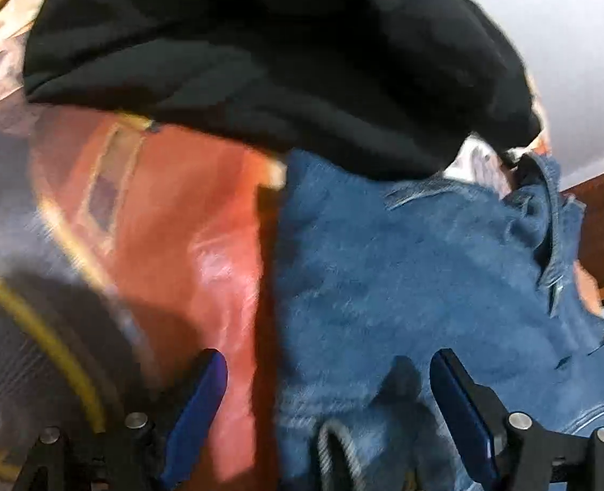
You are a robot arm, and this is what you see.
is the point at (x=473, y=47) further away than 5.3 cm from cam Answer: Yes.
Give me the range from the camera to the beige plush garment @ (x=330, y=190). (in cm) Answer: No beige plush garment visible.
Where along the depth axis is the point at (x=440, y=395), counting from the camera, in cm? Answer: 9.3
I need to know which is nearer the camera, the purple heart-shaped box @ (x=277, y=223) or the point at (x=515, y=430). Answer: No purple heart-shaped box in view.
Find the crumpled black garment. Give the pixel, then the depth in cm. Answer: (x=275, y=31), 10.5 cm
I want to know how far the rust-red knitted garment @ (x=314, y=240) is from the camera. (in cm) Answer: Not in this picture.
